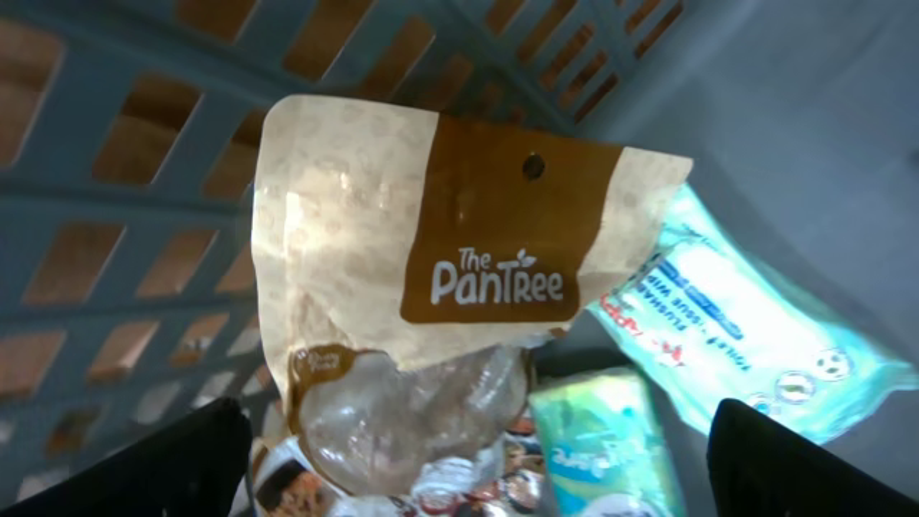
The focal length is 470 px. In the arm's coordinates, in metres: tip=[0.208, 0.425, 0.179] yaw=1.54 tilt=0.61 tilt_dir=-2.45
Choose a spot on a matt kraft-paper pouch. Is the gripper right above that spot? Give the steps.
Matt kraft-paper pouch: at (345, 230)
Going straight down, the gripper lands at: (587, 323)
Offset right in the picture ≈ -0.046 m
Offset up in the picture ≈ 0.042 m
Picture right, in the arm's axes = (cos(yaw), sin(yaw)) = (cos(1.54), sin(1.54)) = (0.031, 1.000)
Picture up, in the arm's axes = (-sin(yaw), cos(yaw)) = (-1.000, 0.031)
Move = offset right · picture right + offset up · picture up = -0.046 · (0.031, 1.000) + 0.042 · (-1.000, 0.031) = (-0.043, -0.045) m
Target = tip + move = (0.208, 0.425) + (-0.043, -0.045) = (0.165, 0.380) m
Length of the move = √((-0.043)² + (-0.045)²) = 0.062 m
Lined up (within 0.02 m)? 0.062 ≥ 0.02, so no
